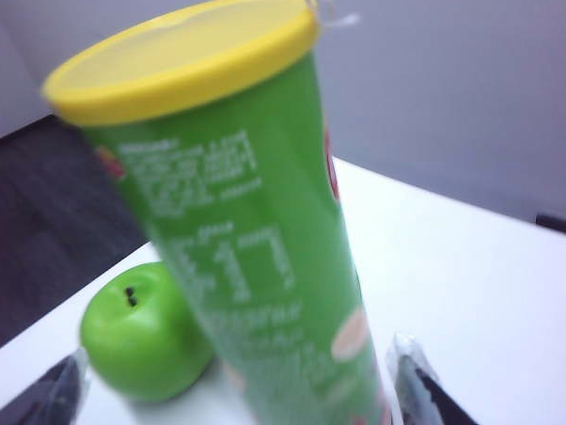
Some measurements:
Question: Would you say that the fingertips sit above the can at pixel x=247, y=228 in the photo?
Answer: No.

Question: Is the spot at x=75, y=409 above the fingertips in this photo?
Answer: No.

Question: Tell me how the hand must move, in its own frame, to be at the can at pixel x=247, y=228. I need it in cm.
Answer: About 0.2 cm to the right, 1.5 cm up and 3.1 cm forward.

